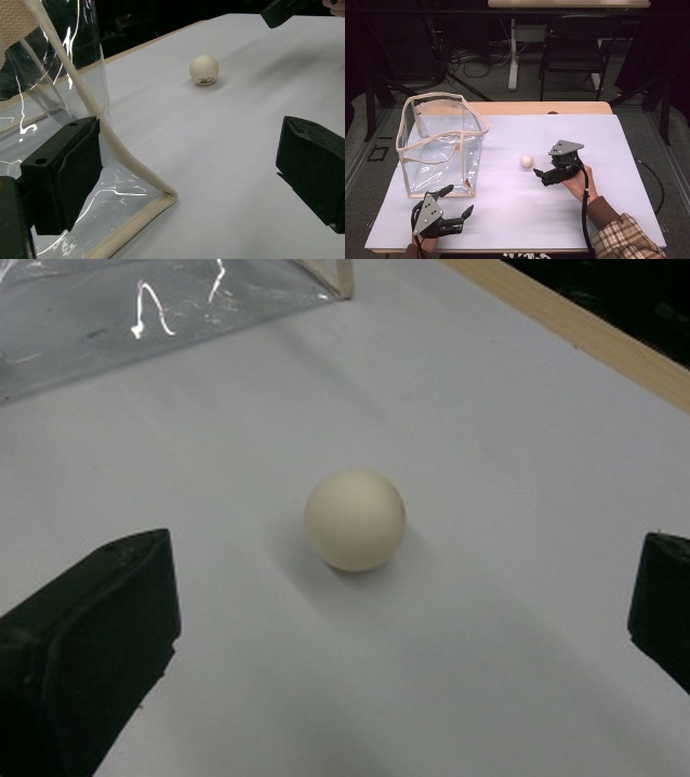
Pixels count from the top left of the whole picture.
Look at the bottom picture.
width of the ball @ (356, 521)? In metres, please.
0.038 metres.
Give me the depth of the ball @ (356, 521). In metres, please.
0.167 metres.
